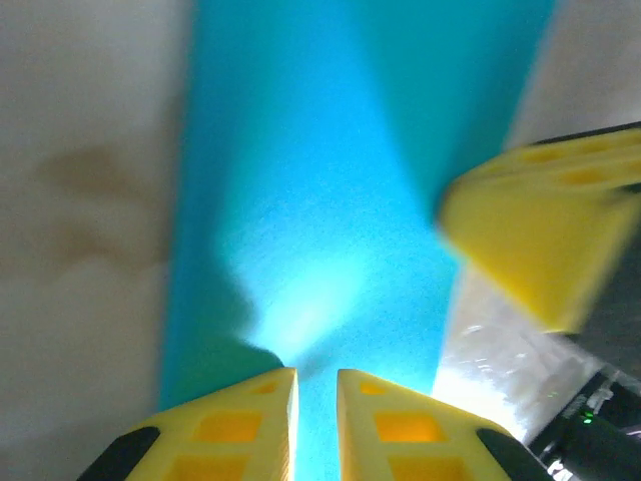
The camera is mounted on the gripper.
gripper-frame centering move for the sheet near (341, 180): Right 0.5 cm and up 4.8 cm.
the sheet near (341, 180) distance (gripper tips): 4.9 cm.
